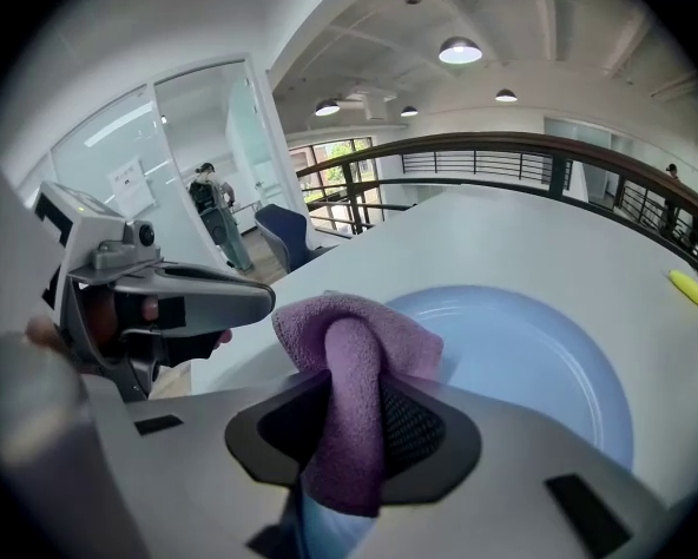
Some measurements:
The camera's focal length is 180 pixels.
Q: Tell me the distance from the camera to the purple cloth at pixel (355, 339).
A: 9.9 cm
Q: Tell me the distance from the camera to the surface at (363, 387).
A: 8.3 cm
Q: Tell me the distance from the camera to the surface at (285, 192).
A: 191.5 cm
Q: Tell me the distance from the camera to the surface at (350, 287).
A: 25.8 cm
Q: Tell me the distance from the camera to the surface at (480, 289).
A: 15.7 cm
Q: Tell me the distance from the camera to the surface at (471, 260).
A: 24.1 cm
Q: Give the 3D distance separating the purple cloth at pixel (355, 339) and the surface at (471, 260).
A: 24.2 cm
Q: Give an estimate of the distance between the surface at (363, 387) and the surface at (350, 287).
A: 18.1 cm
